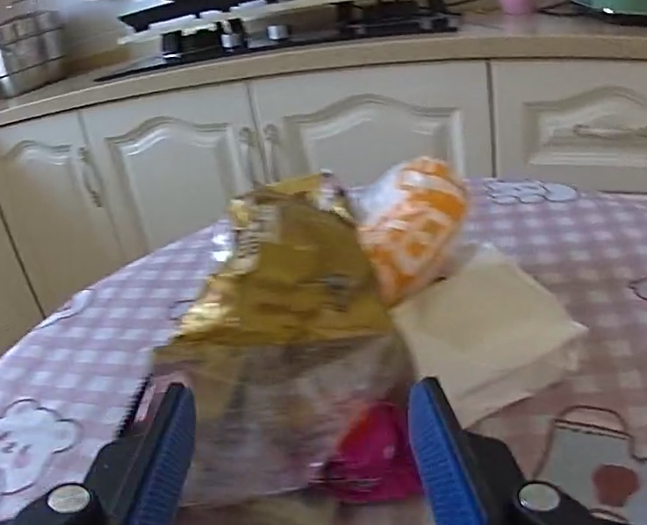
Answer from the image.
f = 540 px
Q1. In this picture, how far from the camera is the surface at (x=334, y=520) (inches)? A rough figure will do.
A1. 8in

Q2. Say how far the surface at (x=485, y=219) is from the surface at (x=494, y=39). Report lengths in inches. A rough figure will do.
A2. 19in

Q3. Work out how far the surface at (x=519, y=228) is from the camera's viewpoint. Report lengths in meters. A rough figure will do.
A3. 0.38m

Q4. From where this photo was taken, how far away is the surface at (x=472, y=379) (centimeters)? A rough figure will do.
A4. 21cm

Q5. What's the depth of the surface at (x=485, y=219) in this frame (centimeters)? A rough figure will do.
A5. 39cm

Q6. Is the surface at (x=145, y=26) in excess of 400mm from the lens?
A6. yes

